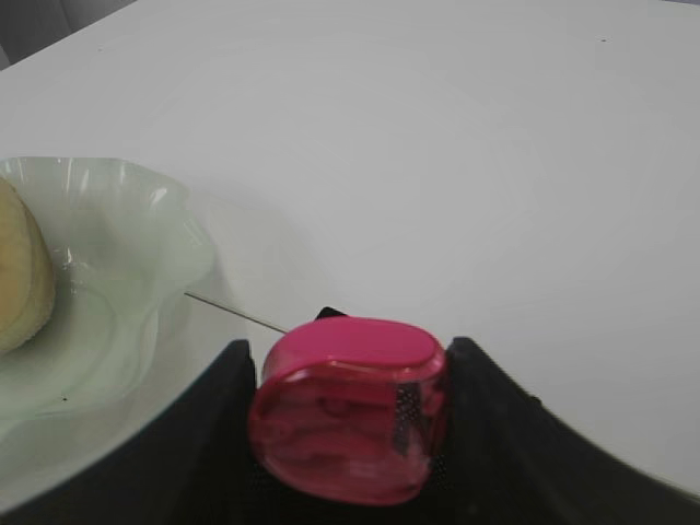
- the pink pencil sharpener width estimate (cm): 3.7
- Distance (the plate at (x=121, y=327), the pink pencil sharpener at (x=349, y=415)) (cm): 25.4
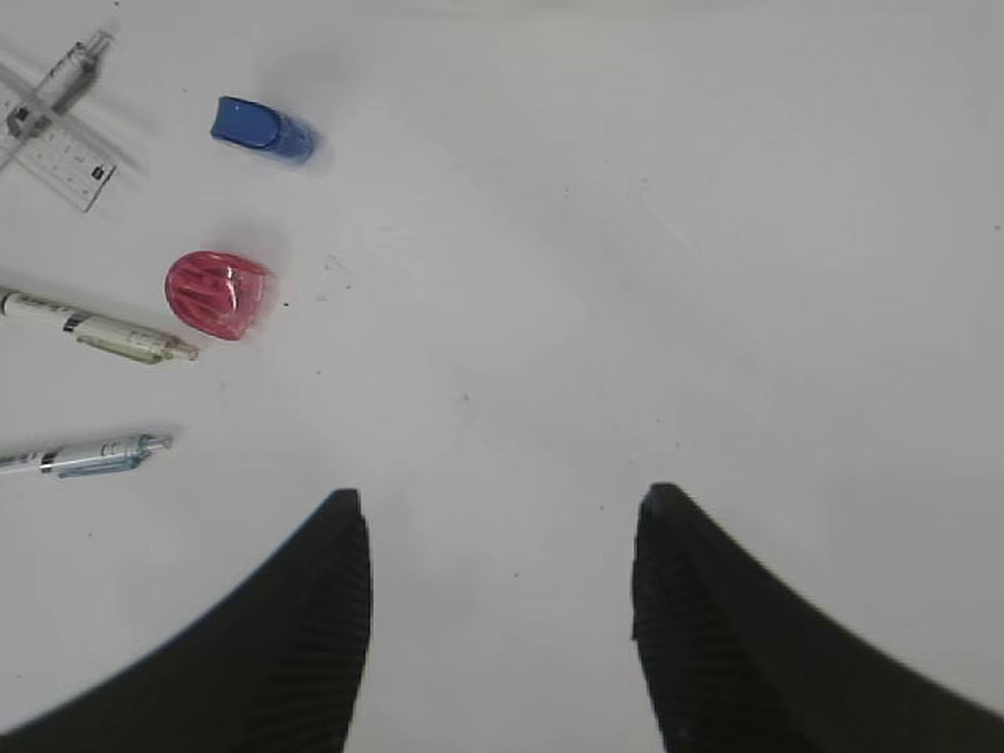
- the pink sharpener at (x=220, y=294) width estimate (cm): 4.4
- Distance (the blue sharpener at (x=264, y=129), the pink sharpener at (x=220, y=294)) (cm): 7.8
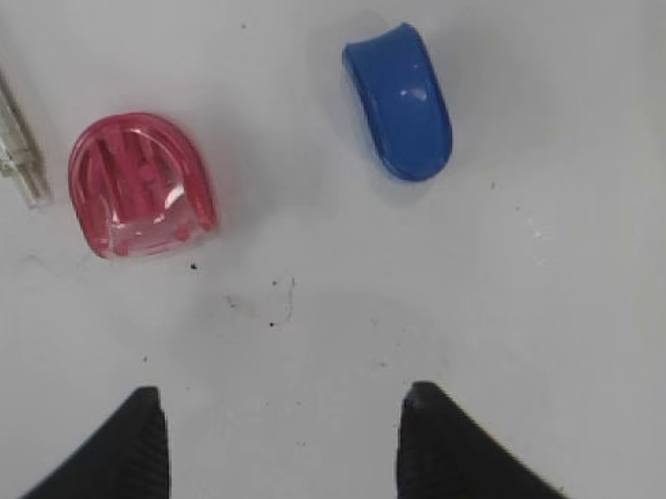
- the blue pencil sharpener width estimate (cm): 1.9
